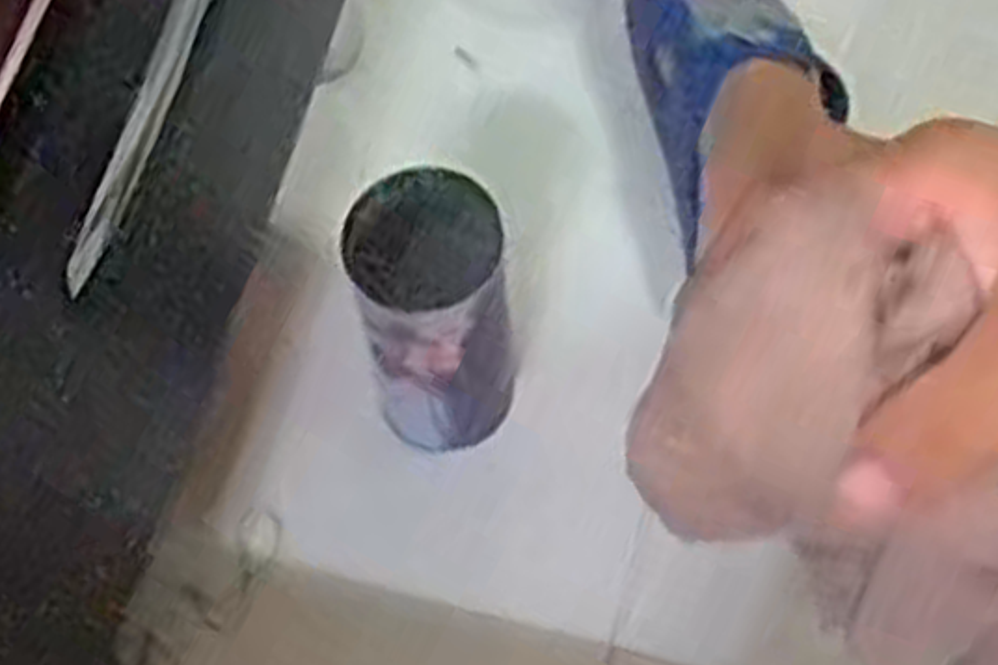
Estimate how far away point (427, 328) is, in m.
0.636
